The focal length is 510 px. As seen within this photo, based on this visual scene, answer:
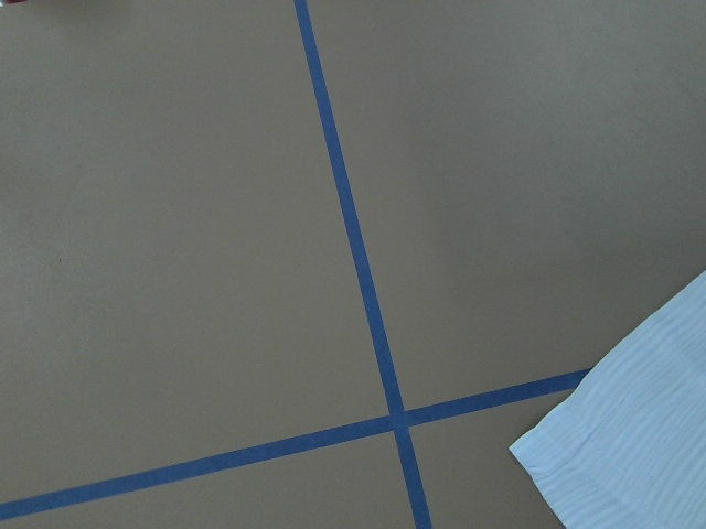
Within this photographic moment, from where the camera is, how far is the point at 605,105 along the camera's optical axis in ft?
1.302

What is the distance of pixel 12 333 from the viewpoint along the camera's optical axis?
0.352 m

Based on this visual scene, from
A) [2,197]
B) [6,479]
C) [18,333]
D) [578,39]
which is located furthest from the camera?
[578,39]

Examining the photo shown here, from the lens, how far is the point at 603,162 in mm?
383

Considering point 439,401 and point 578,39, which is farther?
point 578,39

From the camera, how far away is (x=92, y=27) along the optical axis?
1.391ft

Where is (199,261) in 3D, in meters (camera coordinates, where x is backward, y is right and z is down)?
(-0.365, -0.110, -0.004)

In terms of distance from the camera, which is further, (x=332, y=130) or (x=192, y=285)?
(x=332, y=130)

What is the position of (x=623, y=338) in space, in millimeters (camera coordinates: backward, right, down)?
(-346, 182, 48)

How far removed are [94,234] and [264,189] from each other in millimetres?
127

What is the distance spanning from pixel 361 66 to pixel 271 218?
14.5 cm

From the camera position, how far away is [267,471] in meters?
0.325

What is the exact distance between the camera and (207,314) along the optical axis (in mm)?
354

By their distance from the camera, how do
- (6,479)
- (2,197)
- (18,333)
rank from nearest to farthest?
(6,479) → (18,333) → (2,197)

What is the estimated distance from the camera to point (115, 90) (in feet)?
1.332

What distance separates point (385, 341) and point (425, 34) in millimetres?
252

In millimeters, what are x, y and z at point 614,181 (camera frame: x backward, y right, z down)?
(-379, 193, -64)

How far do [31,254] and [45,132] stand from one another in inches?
3.90

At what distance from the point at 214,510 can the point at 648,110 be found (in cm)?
42.3

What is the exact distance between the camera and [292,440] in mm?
330

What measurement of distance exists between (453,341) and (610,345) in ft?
0.345

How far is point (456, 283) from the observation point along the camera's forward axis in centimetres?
35.8
